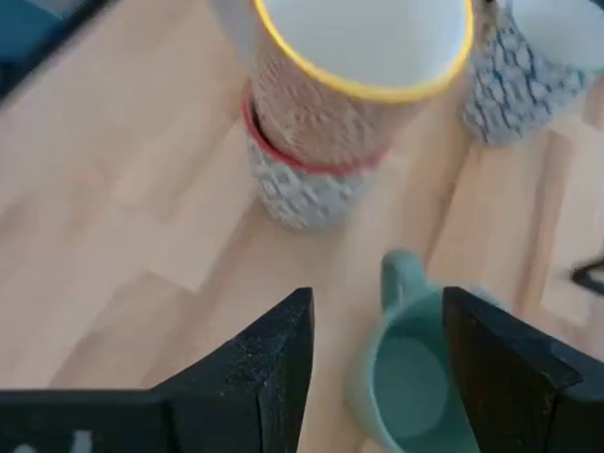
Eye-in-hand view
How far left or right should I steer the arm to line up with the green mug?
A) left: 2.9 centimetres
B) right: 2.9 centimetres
B)
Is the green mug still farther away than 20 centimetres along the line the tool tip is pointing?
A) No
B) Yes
A)
